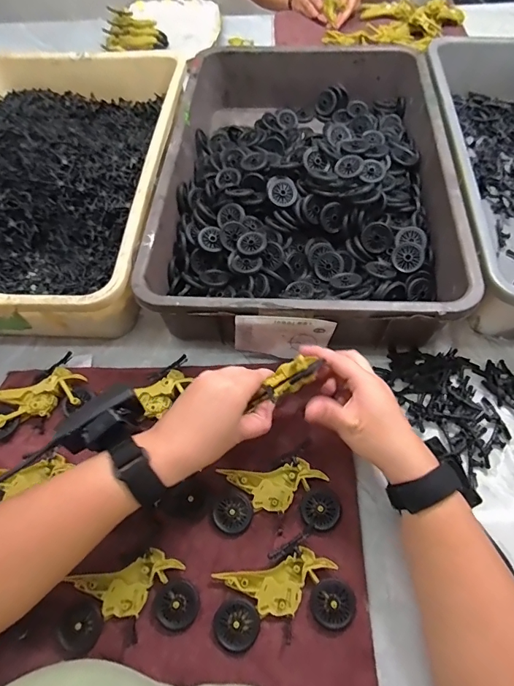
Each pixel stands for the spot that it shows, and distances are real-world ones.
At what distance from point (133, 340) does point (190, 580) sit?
10.90 inches

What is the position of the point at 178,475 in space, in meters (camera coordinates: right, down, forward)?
(-0.064, 0.107, 0.331)

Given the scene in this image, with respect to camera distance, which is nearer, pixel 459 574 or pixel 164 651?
pixel 459 574

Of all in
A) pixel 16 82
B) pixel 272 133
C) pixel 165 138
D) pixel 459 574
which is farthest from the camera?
pixel 16 82

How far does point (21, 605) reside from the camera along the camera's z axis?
31.2cm

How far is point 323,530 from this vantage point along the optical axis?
0.383m

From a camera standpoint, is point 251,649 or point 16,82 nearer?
point 251,649

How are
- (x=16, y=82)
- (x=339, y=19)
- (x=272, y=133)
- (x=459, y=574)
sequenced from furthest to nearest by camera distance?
(x=339, y=19) → (x=16, y=82) → (x=272, y=133) → (x=459, y=574)

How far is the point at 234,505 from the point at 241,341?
0.568 ft

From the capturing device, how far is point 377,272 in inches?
19.52

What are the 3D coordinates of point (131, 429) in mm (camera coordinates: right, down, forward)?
(-104, 72, 340)

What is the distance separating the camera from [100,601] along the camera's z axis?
0.362 meters

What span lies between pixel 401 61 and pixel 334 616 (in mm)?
780

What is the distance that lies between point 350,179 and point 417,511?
0.405 m

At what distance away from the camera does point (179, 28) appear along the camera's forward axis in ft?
3.085

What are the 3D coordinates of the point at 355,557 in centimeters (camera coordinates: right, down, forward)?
(9.2, 19.8, 37.5)

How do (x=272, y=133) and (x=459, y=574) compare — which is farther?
(x=272, y=133)

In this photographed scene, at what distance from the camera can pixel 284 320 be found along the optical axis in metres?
0.416

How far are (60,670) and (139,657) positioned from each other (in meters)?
0.075

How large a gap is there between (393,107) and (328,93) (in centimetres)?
11.2

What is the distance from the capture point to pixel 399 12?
2.815 ft

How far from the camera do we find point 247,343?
1.520 ft

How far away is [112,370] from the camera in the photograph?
19.28 inches
